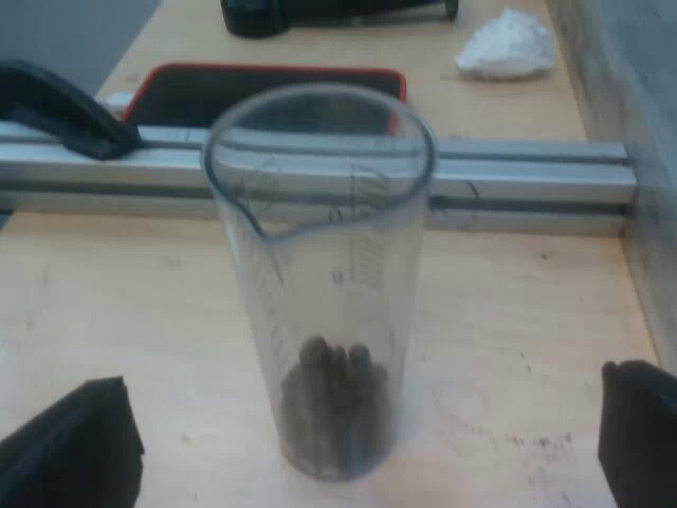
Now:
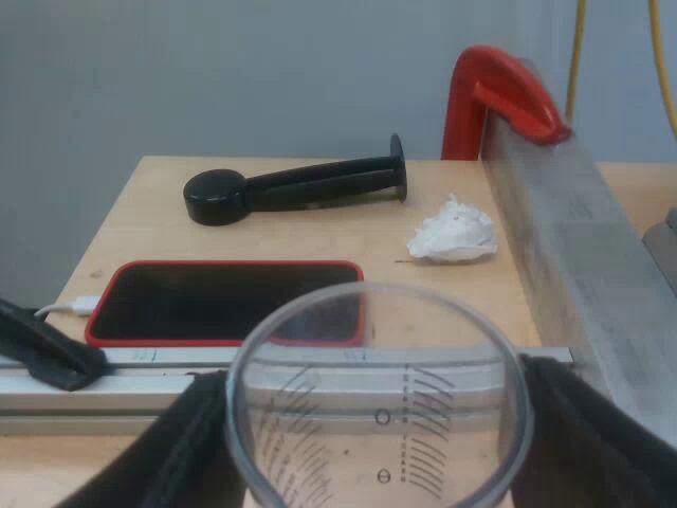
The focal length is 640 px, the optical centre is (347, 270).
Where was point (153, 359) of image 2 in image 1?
[186, 139]
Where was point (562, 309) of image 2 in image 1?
[619, 106]
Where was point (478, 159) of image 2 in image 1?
out of view
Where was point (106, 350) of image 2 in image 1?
[139, 127]
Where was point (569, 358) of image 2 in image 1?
[623, 153]
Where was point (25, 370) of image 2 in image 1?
[61, 145]
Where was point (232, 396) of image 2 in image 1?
on the gripper
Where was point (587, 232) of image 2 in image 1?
[654, 31]
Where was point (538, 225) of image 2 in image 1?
[601, 27]
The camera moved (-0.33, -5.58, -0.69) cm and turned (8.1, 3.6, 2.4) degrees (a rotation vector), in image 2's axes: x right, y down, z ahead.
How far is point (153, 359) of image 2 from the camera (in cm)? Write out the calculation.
In image 1: (186, 139)
Lens distortion: small
With the camera's turn undone = (186, 139) rotated by (-8.1, -3.6, -2.4) degrees = (142, 237)
Shift in y = 237 - 359 = -122 px
Pixels from centre = 237 - 270 = -33 px
Depth = (focal length × move down - pixels from centre × move ahead) / shift = (640 × (-5.58) - (-33) × (-0.69)) / (-122) = (-3571.2 - 22.77) / (-122) = -3593.97 / (-122) = 29.5 cm
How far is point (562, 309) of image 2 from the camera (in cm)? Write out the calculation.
In image 1: (619, 106)
Lens distortion: small
With the camera's turn undone = (619, 106) rotated by (-8.1, -3.6, -2.4) degrees = (561, 193)
Shift in y = 193 - 309 = -116 px
Pixels from centre = 193 - 270 = -77 px
Depth = (focal length × move down - pixels from centre × move ahead) / shift = (640 × (-5.58) - (-77) × (-0.69)) / (-116) = (-3571.2 - 53.13) / (-116) = -3624.33 / (-116) = 31.2 cm
